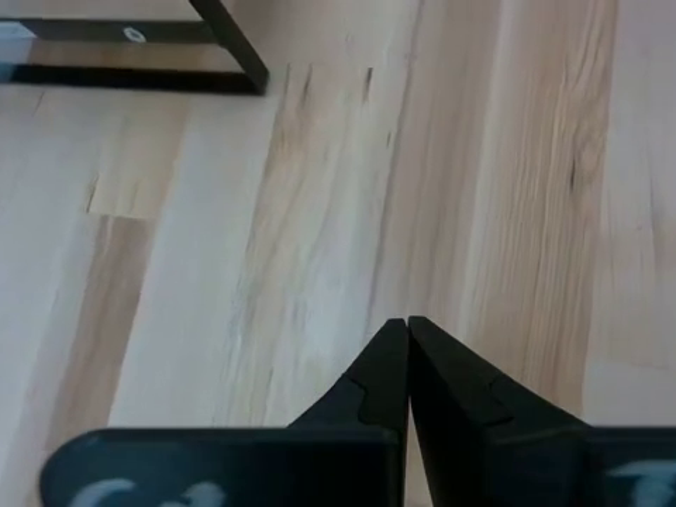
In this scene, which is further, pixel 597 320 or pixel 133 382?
pixel 133 382

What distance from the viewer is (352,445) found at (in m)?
0.035

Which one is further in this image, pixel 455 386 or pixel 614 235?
pixel 614 235

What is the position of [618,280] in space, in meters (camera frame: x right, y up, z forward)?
(0.098, -0.010, 0.153)

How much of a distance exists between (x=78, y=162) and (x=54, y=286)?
0.197 feet

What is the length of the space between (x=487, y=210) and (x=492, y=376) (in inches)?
4.28

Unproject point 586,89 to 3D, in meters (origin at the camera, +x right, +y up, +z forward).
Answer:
(0.096, 0.063, 0.170)

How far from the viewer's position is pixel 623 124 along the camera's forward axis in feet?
0.537

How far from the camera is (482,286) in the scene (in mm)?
164

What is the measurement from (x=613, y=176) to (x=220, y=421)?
17.4 cm

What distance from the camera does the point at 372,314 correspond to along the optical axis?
172 millimetres

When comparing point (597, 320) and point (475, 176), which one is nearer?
point (597, 320)

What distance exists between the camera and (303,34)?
0.683 ft

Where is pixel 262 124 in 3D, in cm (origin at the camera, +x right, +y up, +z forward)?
(-3.3, 5.7, 20.3)

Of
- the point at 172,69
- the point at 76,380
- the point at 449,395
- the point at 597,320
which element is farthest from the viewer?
the point at 172,69

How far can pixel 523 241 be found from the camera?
0.538 ft

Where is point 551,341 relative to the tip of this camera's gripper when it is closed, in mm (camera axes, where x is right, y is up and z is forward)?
(58, -10, 46)

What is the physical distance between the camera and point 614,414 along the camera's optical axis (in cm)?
14.4

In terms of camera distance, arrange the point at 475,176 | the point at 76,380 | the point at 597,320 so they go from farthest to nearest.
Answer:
1. the point at 76,380
2. the point at 475,176
3. the point at 597,320

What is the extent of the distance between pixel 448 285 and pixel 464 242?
0.67 inches

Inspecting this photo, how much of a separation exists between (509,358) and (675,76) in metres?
0.122

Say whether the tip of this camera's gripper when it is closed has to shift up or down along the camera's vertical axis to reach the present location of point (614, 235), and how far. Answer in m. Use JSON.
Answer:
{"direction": "up", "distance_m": 0.027}

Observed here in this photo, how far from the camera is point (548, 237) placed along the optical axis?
162 mm

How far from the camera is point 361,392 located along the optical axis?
0.068m

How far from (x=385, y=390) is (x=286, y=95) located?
6.51 inches

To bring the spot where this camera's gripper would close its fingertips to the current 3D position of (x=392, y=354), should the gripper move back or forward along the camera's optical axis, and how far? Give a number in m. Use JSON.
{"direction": "back", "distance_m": 0.026}

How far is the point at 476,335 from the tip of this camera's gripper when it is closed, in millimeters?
63
